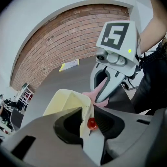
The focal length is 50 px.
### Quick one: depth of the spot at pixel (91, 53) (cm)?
61.5

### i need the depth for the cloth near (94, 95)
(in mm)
121

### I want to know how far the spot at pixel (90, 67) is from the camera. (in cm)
41.9

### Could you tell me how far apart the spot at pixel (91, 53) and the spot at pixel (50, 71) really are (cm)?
79.6

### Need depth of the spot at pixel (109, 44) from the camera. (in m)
0.068

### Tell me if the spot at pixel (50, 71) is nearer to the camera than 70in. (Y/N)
Y

